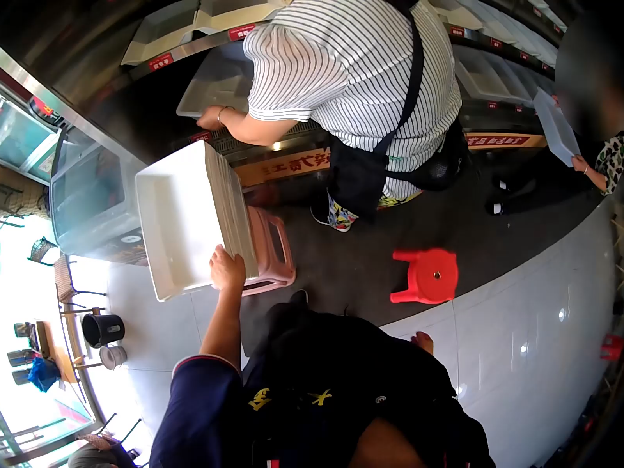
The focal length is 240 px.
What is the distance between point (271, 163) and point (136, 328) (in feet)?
5.304

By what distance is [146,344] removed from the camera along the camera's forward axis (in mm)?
1355

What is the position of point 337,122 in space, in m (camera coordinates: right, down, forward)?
(0.048, -0.195, 0.389)

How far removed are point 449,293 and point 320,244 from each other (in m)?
0.797

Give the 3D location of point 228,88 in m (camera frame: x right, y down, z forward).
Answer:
(-0.310, -0.565, 0.763)

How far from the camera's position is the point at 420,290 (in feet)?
3.610

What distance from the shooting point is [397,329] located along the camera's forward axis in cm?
131.7

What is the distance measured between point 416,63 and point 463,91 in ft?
3.537

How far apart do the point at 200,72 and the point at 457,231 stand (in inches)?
73.53

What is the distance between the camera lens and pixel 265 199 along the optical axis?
1.259 m

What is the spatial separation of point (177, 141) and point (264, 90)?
666 mm

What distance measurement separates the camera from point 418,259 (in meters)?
1.110

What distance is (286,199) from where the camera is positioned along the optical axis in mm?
1575

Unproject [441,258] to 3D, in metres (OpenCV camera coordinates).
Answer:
(0.676, 0.124, 1.114)

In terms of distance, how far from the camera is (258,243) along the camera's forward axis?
0.890 metres

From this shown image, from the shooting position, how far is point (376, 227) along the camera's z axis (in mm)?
1330

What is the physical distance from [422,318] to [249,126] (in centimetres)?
143.3

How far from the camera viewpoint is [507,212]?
157.1 centimetres
